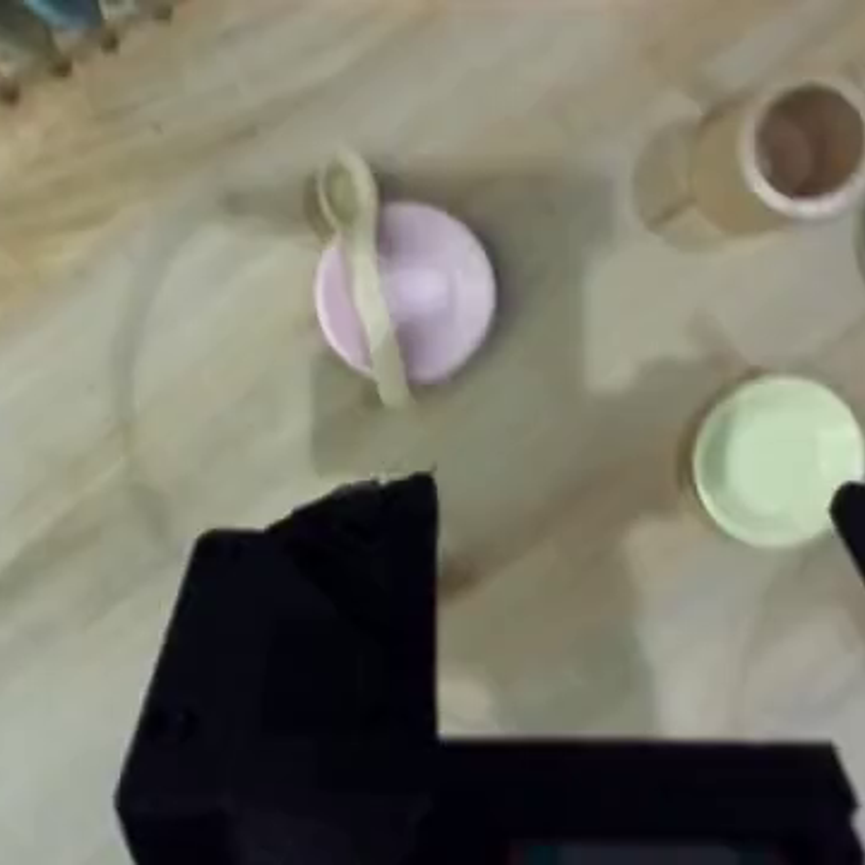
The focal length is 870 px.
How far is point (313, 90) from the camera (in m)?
0.39
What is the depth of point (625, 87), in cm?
39.0
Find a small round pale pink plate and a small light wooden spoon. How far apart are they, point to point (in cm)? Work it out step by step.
Small round pale pink plate: at (438, 275), depth ≈ 39.1 cm
Small light wooden spoon: at (347, 183), depth ≈ 38.2 cm
Gap across the image ≈ 5.5 cm
Depth gap = 39.1 - 38.2 = 0.9 cm
Straight-line distance = sqrt(gap across the image^2 + depth gap^2) = sqrt(5.5^2 + 0.9^2) = 5.6 cm
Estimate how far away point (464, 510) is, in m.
0.41
